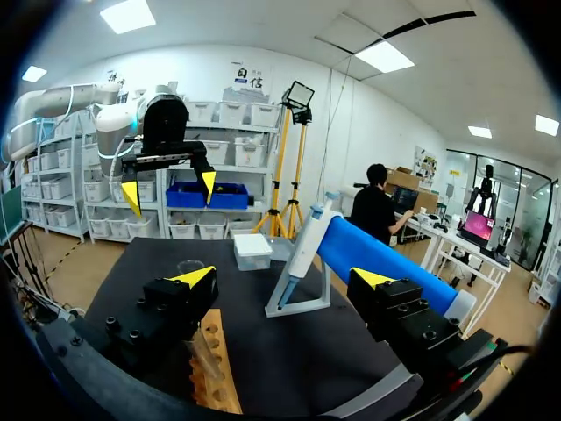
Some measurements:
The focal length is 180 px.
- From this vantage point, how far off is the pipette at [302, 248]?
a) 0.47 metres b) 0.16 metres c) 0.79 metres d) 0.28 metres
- d
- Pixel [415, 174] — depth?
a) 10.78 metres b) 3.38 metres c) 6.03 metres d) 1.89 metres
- b
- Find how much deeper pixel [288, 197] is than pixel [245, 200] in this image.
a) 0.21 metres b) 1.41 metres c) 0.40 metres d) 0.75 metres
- d
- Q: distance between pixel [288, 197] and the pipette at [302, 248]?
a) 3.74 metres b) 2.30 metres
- b
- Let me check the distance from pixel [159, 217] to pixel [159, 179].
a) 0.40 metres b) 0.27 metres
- a
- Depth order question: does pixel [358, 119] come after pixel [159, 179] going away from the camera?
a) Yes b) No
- a
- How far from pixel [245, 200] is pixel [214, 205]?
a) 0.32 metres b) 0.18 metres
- a
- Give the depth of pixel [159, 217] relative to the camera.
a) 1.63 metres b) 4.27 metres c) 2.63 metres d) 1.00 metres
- a
